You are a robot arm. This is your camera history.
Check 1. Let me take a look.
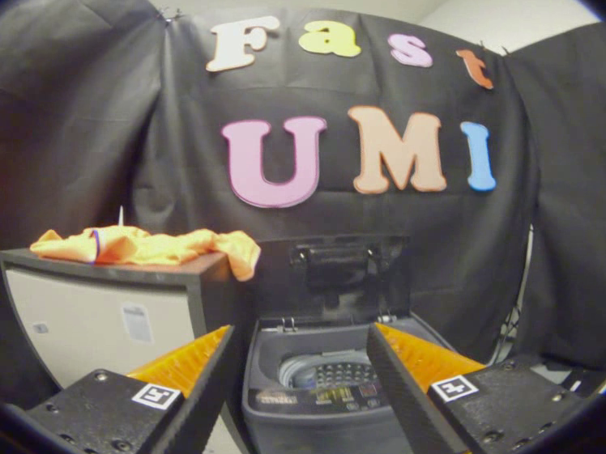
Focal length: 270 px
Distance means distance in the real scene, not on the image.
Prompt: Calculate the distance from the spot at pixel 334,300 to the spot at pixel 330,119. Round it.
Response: roughly 23 in

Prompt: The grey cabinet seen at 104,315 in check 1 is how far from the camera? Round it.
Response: roughly 9 in

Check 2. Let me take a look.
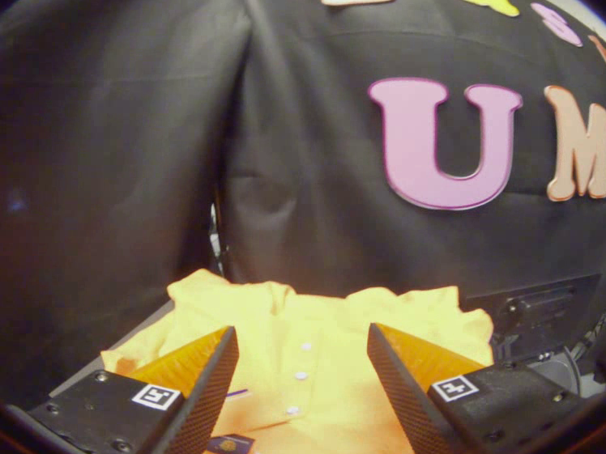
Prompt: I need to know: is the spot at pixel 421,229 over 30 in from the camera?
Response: no

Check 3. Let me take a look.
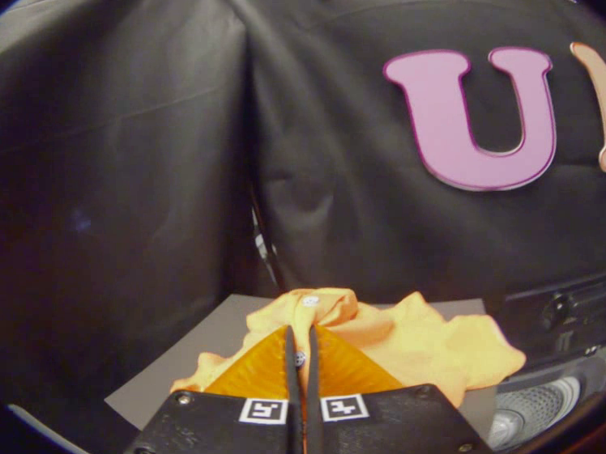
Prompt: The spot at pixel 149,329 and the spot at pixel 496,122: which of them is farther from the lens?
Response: the spot at pixel 149,329

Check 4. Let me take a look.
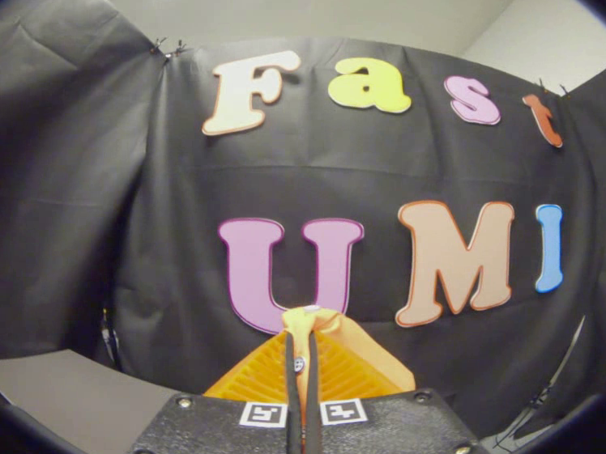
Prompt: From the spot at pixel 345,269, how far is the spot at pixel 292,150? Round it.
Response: roughly 13 in

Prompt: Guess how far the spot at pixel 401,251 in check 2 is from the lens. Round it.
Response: roughly 22 in

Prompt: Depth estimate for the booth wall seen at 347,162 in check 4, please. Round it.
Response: roughly 22 in

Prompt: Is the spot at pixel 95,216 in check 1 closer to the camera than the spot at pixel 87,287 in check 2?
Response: no

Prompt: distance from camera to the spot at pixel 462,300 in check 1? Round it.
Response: roughly 33 in

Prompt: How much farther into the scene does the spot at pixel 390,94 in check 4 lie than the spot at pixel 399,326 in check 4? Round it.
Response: roughly 4 in

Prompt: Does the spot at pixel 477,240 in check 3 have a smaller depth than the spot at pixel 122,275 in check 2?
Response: no

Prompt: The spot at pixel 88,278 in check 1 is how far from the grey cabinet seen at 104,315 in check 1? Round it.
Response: roughly 2 in

